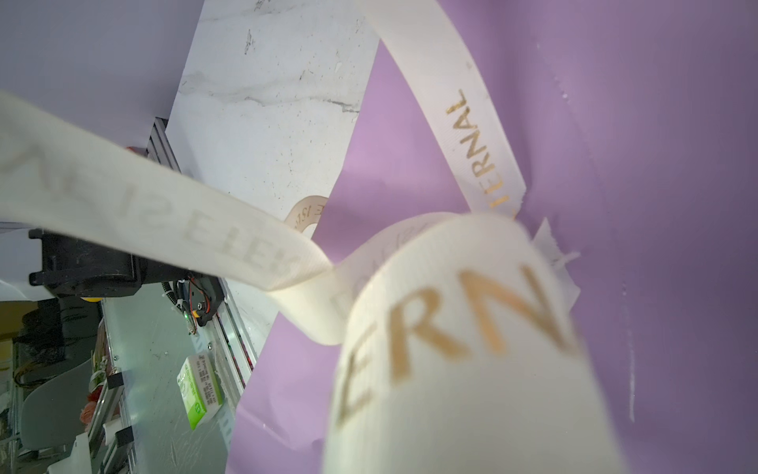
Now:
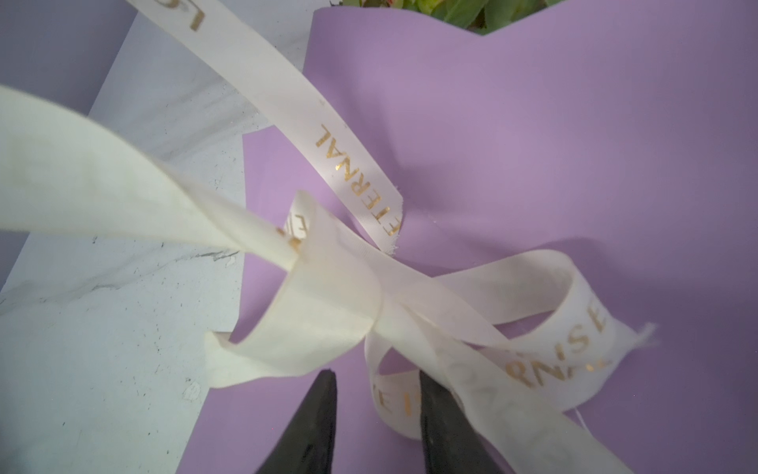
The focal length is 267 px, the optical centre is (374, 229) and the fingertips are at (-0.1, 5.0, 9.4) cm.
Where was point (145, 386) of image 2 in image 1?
[280, 192]
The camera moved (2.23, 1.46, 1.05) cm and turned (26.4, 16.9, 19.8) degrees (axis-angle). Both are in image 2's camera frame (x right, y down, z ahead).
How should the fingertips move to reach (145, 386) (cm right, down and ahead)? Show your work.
Match in image 1: (280, 192)
Lens distortion: small
Without the rotation = (280, 192) rotated by (-26.4, -16.9, -19.8) degrees = (180, 383)
Shift in x = 180 - 145 = 35 px
Pixels from centre = 180 - 374 = -194 px
Depth = (focal length * move right - pixels from centre * move ahead) / shift = (267 * 2.23 - (-194) * 1.05) / 35 = (595.41 - (-203.7)) / 35 = 799.11 / 35 = 22.8 cm
Right of the camera ~ -19.7 cm
Down from the camera ~ 12.6 cm
Offset = (right, down, depth) - fingertips = (-19.7, 12.6, 22.8) - (-0.1, 5.0, 9.4) = (-19.6, 7.6, 13.4) cm
If I closed now, would that point be between the fingertips? no
